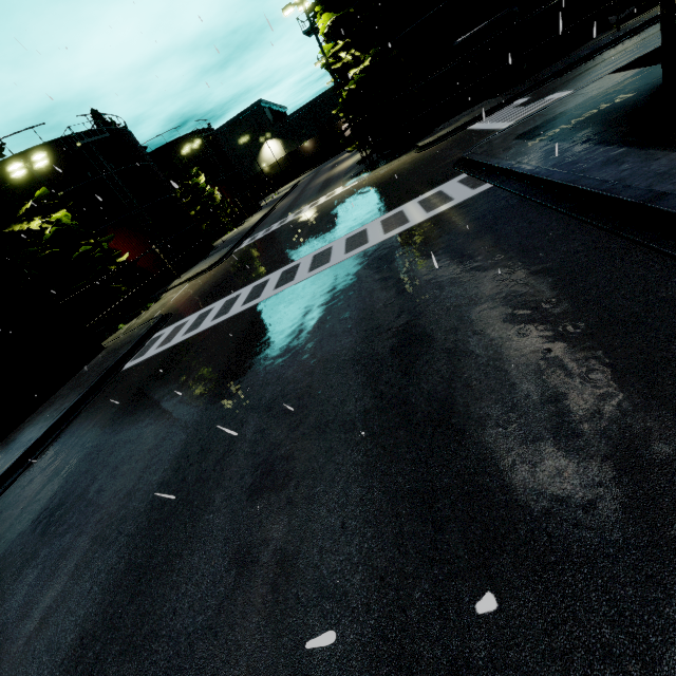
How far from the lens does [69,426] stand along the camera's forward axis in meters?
10.8

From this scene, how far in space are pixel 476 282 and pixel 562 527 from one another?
13.5 ft

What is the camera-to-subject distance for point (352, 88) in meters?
23.0

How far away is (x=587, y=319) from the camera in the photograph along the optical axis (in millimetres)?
4000

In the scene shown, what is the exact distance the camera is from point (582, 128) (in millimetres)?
8648

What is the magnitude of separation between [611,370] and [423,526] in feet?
7.88

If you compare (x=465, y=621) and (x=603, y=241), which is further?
(x=603, y=241)

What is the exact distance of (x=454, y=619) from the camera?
243 cm

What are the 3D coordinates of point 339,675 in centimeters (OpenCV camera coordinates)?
(1, 249, 249)

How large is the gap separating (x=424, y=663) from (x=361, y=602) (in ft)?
2.04

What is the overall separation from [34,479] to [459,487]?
419 inches

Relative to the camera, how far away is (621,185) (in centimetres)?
546

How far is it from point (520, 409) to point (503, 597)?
1714 millimetres

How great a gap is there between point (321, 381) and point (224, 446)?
6.31 feet

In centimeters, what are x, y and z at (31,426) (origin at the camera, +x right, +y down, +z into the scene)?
(-1096, 315, 1208)

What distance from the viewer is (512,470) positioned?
10.0 feet

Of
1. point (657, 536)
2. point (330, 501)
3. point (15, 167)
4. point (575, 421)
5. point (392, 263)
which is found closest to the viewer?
point (657, 536)

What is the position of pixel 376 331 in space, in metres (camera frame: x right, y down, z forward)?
(0.70, -0.13, 6.16)

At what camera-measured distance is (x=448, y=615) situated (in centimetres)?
246

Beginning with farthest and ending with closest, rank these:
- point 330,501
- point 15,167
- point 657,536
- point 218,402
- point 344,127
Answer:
point 344,127 → point 15,167 → point 218,402 → point 330,501 → point 657,536

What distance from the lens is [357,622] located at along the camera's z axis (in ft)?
8.86

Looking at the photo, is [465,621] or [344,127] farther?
[344,127]

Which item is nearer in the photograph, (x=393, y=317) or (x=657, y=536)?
(x=657, y=536)
